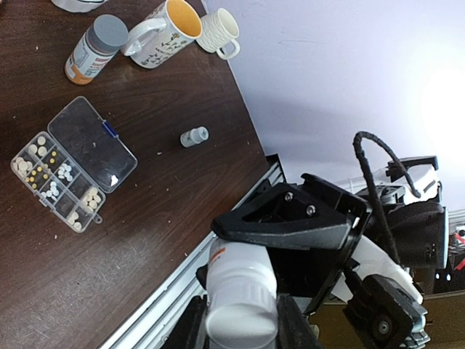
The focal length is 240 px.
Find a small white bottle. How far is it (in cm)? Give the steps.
Position in the image: (196, 136)
Opposite edges: (180, 143), (207, 131)
Size in pixels = sqrt((207 - 180)^2 + (143 - 131)^2) = 30 px
Actual size ≈ 5.6 cm
Depth = focal length * actual size / size in pixels = 240 * 5.6 / 30 = 44.8 cm
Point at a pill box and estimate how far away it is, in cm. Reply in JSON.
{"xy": [84, 150], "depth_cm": 29.2}
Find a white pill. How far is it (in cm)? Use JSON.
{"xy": [42, 150], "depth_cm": 23.8}
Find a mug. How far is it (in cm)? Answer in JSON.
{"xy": [171, 27], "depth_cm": 31.3}
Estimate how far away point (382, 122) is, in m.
0.593
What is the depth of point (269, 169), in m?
0.738
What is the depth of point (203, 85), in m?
0.545
